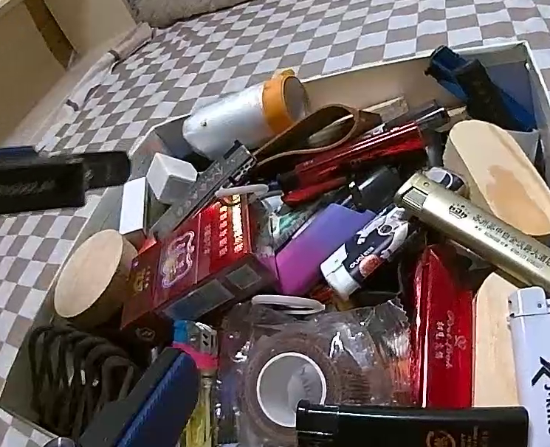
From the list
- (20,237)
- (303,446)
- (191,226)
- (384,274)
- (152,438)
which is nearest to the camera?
(152,438)

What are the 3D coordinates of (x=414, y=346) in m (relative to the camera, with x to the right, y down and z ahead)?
(0.052, 0.048, 0.165)

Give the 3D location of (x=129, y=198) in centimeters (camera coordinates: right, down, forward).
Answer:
(-10.9, -1.8, 32.8)

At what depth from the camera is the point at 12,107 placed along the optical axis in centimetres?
96.3

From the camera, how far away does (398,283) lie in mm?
191

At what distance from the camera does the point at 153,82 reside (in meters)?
0.753

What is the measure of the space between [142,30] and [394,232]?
93.0cm

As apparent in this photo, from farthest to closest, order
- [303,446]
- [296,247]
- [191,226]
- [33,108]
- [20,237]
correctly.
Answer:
[33,108]
[20,237]
[191,226]
[296,247]
[303,446]

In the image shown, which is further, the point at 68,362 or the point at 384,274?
the point at 68,362

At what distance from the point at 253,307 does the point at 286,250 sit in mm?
39

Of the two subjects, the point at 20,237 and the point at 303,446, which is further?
the point at 20,237

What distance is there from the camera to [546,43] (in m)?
0.384

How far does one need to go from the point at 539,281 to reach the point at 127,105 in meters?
0.715

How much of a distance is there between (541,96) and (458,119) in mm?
52

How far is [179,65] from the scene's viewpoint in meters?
0.760

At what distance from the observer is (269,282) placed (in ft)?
0.684

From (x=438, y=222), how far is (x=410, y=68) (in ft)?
0.438

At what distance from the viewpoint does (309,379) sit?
0.528 feet

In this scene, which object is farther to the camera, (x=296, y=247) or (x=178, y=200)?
(x=178, y=200)

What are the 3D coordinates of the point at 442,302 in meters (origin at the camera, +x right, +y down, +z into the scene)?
(0.066, 0.032, 0.172)

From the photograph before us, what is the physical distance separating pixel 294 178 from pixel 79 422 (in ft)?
0.575

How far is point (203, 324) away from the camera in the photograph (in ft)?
0.675

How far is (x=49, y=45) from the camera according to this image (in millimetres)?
1053
